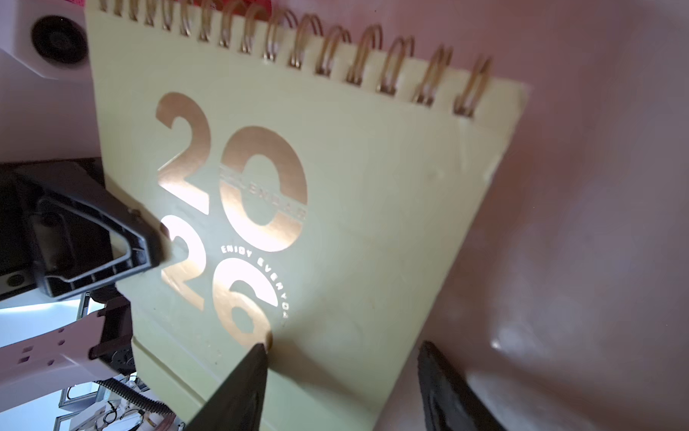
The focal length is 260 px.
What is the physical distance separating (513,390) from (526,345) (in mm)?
14

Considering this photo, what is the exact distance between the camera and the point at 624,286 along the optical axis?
0.06 metres

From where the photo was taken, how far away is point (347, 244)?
0.230 feet

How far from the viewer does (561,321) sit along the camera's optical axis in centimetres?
6.5

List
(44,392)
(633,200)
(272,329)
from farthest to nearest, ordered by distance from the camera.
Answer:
1. (44,392)
2. (272,329)
3. (633,200)

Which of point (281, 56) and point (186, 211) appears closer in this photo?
point (281, 56)

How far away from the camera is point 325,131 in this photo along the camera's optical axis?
0.205ft

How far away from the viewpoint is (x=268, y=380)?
0.340 ft

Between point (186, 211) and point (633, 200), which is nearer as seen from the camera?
point (633, 200)

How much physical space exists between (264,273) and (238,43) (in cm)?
6.4

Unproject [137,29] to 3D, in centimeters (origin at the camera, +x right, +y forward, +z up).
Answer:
(-6.6, 7.9, 5.5)

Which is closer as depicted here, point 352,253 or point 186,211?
point 352,253

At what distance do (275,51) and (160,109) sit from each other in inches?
1.95

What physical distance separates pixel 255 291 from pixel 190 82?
0.07m

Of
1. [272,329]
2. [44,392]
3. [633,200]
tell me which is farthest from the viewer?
[44,392]

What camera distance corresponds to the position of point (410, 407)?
10.3 centimetres

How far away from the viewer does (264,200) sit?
7.7cm

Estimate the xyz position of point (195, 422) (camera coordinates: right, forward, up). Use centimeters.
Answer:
(-3.7, 6.3, -4.8)

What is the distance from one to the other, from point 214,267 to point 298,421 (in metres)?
0.07

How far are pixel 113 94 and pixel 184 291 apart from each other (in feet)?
0.26

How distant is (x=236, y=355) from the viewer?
0.363ft

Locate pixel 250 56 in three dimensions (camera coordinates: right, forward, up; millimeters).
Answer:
(-24, 66, 39)

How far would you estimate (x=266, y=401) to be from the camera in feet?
0.35
